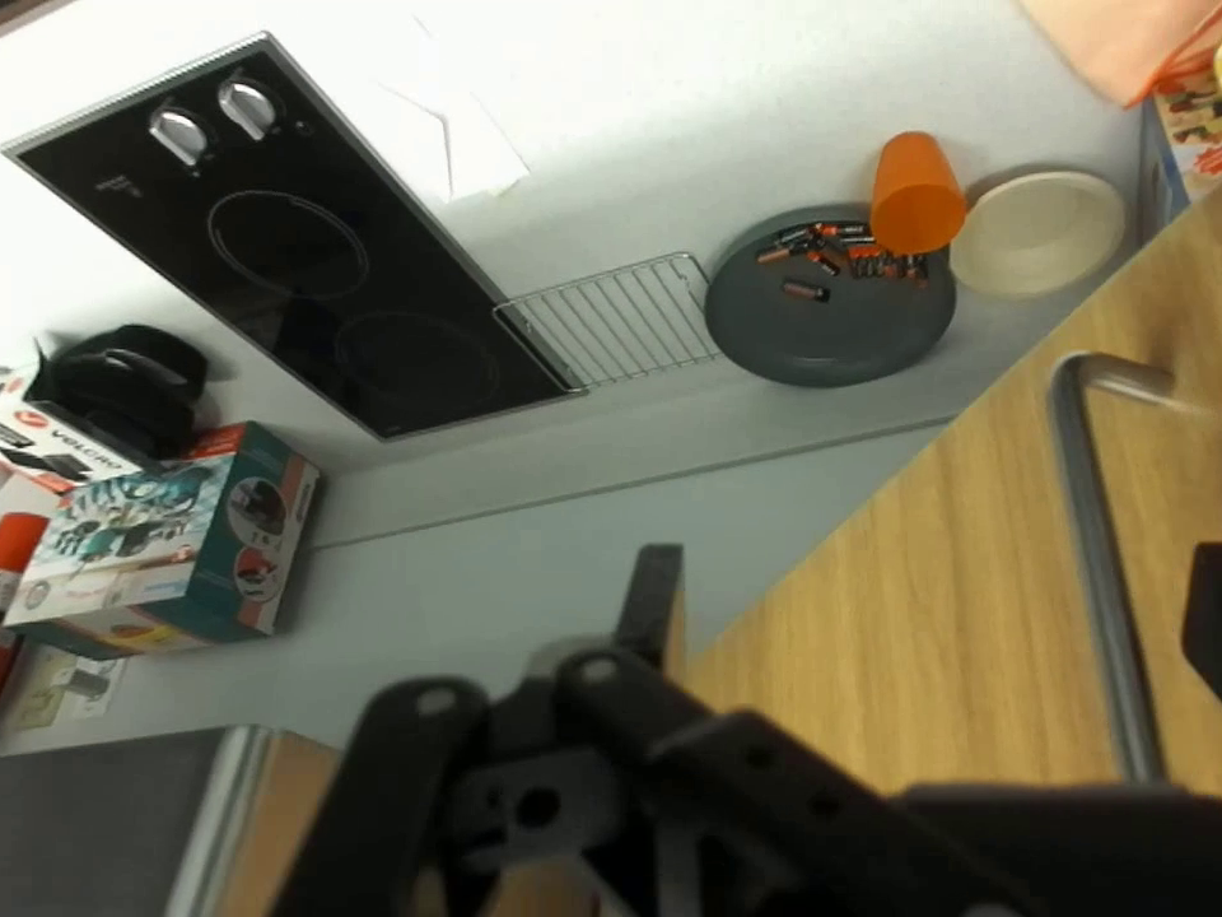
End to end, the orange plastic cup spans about 0.102 m.
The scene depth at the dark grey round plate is 1.009 m.
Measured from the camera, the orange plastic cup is 0.753 m away.
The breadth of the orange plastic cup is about 0.073 m.
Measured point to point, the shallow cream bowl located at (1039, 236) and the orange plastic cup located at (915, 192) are 0.198 m apart.
